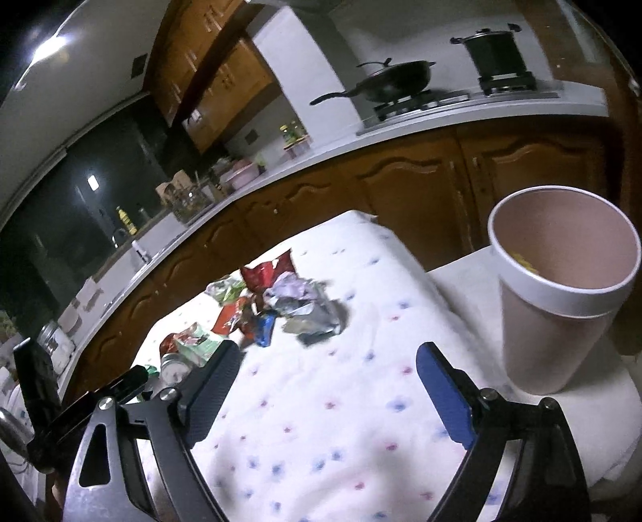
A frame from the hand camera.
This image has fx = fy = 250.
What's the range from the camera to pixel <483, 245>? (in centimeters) Close to 69.0 centimeters.
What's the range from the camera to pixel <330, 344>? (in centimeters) Maybe 25.1 centimeters.
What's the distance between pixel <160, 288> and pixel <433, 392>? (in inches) Roughly 59.6 inches.
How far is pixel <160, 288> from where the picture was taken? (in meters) It's 1.213 meters away.
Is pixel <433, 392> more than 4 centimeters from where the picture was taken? Yes.
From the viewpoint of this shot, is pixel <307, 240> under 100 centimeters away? Yes.
